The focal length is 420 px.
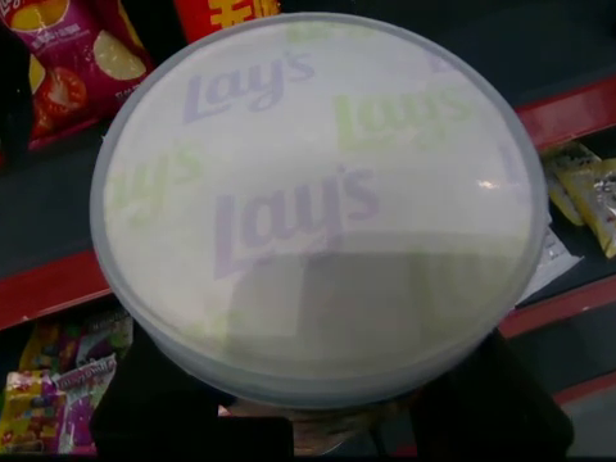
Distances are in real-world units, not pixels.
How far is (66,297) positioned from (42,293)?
0.018m

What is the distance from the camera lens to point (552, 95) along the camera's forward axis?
340 mm

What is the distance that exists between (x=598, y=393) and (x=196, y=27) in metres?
1.186

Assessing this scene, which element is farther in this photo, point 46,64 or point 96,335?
point 96,335

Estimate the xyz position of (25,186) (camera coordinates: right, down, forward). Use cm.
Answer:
(-27.6, -4.3, 38.1)

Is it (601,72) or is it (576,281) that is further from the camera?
(576,281)

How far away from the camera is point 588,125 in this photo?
35.4 cm

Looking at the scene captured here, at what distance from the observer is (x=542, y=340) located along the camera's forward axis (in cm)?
104.9

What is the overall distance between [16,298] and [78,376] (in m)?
0.427

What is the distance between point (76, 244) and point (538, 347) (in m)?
1.073

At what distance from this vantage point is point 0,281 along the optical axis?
30.3 centimetres

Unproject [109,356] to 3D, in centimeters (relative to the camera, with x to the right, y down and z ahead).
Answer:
(-33.9, 21.5, 67.8)

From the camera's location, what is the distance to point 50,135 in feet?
1.363

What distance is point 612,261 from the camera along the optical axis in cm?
71.0

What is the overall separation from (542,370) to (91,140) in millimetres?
1060

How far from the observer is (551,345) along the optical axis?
104.0 cm

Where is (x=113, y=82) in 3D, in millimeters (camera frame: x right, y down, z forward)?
(-195, -149, 403)

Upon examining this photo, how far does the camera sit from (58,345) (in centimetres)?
72.0

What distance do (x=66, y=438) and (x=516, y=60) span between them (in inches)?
30.04

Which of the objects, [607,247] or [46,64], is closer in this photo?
[46,64]

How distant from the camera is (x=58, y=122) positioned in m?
0.406
